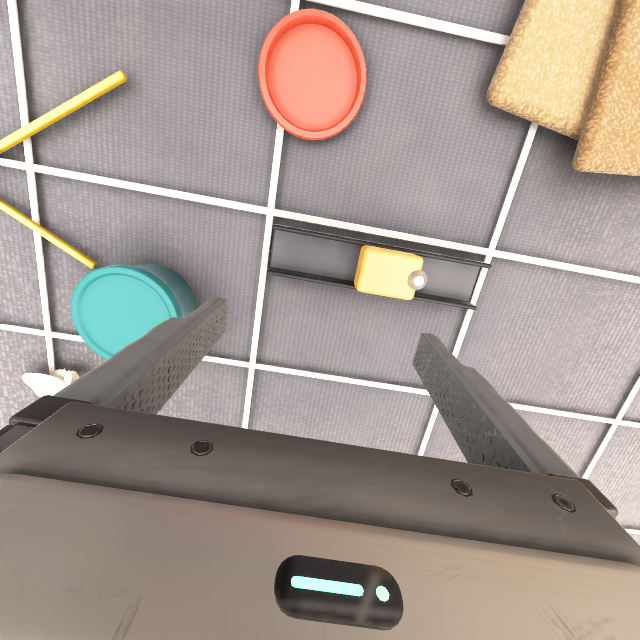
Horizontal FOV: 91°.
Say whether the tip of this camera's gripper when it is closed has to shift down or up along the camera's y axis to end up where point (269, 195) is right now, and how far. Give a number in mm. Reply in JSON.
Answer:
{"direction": "up", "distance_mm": 114}

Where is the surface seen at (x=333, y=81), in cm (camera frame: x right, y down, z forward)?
(1.0, -18.3, 23.9)

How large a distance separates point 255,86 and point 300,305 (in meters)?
0.182

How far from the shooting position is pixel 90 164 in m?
0.261

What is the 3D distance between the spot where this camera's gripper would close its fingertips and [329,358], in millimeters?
116

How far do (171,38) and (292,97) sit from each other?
0.100 m

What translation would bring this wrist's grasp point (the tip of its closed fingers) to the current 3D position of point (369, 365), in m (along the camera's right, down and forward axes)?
(0.050, 0.039, 0.114)

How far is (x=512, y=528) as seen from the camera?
0.062 meters

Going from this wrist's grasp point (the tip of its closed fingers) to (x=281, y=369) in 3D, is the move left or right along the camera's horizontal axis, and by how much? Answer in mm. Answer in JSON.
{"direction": "left", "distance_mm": 41}

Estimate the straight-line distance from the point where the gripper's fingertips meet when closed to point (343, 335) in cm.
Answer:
10.6

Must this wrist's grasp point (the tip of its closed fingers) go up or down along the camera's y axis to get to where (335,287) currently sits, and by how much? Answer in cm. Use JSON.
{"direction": "up", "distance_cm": 3.9}

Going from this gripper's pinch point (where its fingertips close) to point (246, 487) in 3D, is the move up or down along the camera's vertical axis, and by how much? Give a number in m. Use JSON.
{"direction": "down", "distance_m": 0.024}

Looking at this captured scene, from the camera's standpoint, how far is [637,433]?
0.352 m

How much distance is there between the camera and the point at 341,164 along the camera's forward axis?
0.860 ft

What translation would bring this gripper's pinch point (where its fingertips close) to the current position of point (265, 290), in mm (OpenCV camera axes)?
(-54, -36, 88)

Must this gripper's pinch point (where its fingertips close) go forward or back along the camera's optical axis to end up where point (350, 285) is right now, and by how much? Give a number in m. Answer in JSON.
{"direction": "forward", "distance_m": 0.062}

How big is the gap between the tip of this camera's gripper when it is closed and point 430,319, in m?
0.146

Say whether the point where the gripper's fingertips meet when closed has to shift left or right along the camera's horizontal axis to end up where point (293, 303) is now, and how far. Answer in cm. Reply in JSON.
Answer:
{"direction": "left", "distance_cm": 2.7}

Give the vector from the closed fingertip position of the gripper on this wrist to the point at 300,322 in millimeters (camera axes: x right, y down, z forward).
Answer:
(-21, -6, 99)

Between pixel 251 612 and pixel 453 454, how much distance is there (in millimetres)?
376
